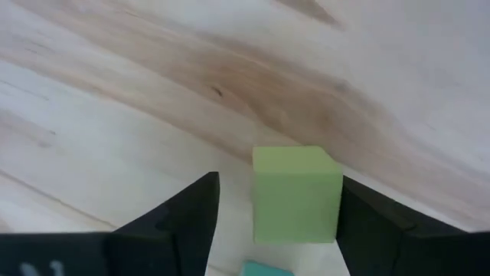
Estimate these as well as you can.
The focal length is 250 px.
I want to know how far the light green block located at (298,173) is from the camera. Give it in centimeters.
8 cm

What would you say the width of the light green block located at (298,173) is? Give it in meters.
0.03 m

